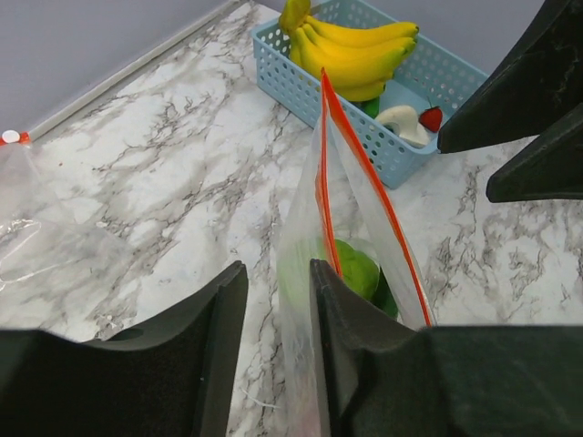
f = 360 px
The light-blue slotted basket near [310, 100] — depth? (Unit: cm) Reply in plain English. It's about 47.4 cm away.
Checking: how far is the round lime-green fruit near [355, 271] from my camera right now? (Unit: cm) Reply in plain English. Looks like 28.1 cm.
From the camera's point of view, how much farther is point [418, 76] than point [86, 238]? (Unit: cm) Reply in plain English. About 17.1 cm.
how much further is point [236, 398] than point [362, 163] from the cam
(Unit: cm) Reply in plain English. Estimated 14.5 cm.
Can you tell if point [190, 131] is more than 90 cm away from the camera? no
